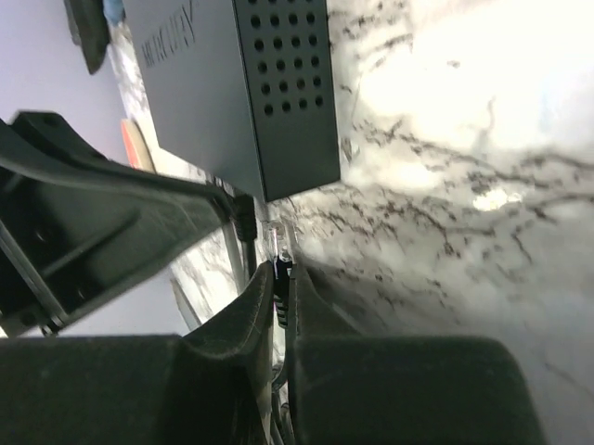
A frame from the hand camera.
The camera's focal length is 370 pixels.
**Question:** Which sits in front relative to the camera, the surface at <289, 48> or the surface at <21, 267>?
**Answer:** the surface at <289, 48>

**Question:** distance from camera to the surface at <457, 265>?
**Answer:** 7.9 centimetres

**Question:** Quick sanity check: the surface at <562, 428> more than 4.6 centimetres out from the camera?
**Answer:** yes

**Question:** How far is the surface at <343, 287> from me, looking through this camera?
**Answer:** 12.6 centimetres

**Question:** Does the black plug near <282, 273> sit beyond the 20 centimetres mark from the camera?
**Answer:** no

